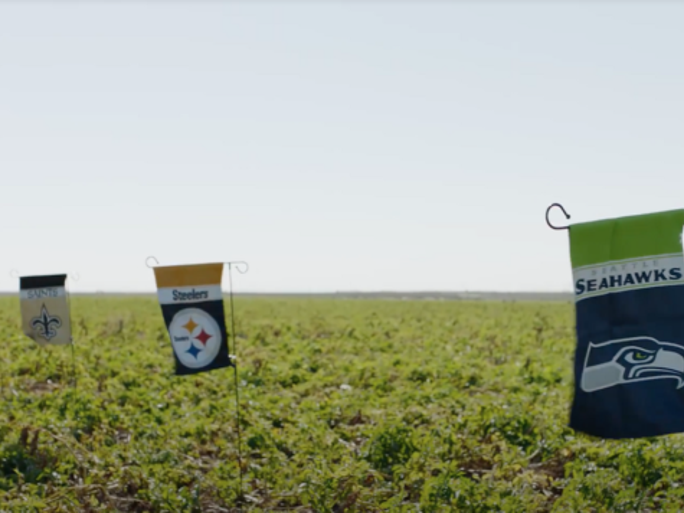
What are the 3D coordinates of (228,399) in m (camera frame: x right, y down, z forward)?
(-1.94, 2.44, 14.24)

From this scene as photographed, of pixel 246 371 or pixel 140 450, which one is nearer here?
pixel 140 450

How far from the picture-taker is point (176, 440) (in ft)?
38.1

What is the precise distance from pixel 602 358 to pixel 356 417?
22.6 ft

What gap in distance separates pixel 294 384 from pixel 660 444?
8.00 meters

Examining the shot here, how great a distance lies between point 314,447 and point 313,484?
1.92 meters

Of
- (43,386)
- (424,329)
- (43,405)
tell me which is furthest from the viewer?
(424,329)

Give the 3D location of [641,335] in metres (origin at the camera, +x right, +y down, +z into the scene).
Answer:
(2.33, 0.61, 6.67)

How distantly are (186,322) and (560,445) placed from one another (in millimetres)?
5006

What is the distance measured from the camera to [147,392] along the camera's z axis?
14.8 meters

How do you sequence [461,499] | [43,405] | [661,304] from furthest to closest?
1. [43,405]
2. [461,499]
3. [661,304]

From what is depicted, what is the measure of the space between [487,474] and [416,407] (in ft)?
12.1

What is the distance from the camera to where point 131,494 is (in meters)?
9.76

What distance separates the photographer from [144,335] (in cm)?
2649

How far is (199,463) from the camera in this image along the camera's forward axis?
35.6 ft

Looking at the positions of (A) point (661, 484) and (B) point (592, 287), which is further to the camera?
(A) point (661, 484)

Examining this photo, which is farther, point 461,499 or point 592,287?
point 461,499

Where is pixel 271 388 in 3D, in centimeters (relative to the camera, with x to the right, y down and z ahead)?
(-134, 250, 1591)

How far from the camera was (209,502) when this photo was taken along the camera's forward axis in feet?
31.2

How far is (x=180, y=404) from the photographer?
47.3 ft

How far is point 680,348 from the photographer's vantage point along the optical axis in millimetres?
6625

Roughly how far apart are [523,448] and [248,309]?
3578 centimetres

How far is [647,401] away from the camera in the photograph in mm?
6665
